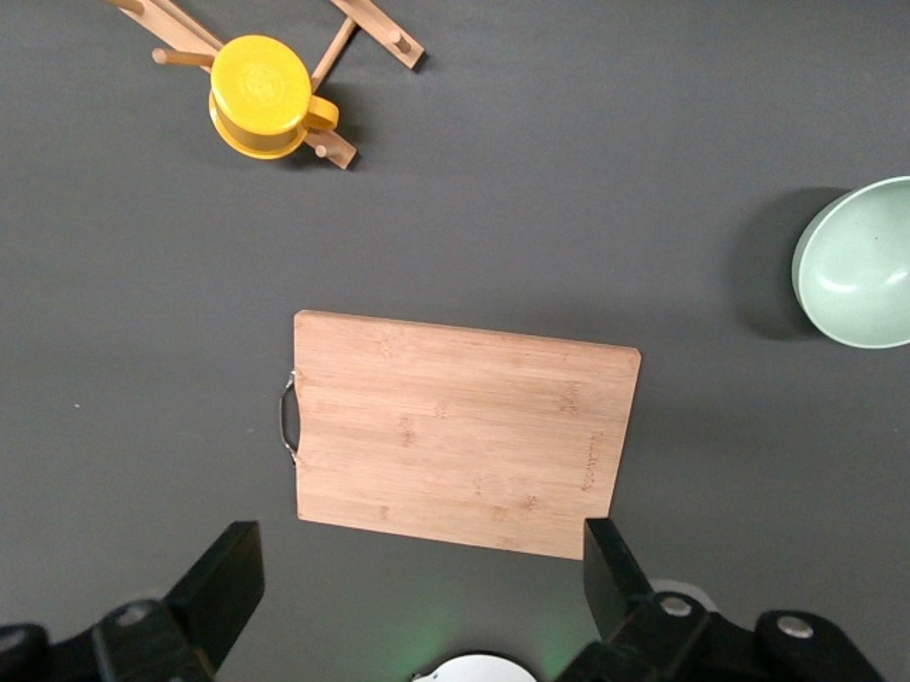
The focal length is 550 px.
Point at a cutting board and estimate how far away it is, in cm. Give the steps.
Location: (452, 434)
Endpoints: (301, 413), (619, 455)
Apparent size = sqrt((619 - 301)**2 + (455 - 413)**2) = 321 px
Physical size ~ 32.3 cm
Distance = focal length * physical size / apparent size = 550 * 32.3 / 321 = 55.3 cm
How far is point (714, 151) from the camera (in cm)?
45.9
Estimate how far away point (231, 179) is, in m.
0.508
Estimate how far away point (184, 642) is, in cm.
9.2
